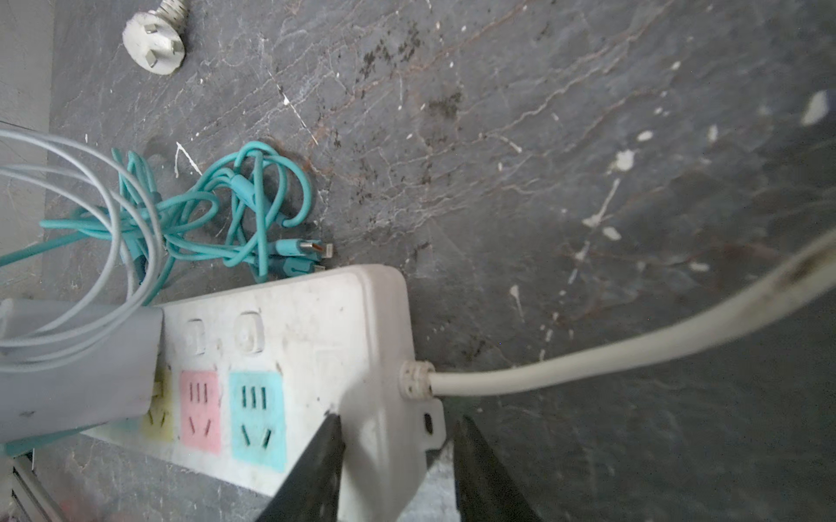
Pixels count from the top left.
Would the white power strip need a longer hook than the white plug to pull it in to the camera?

No.

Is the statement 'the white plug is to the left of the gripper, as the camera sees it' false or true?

True.

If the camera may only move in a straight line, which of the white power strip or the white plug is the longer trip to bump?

The white plug.

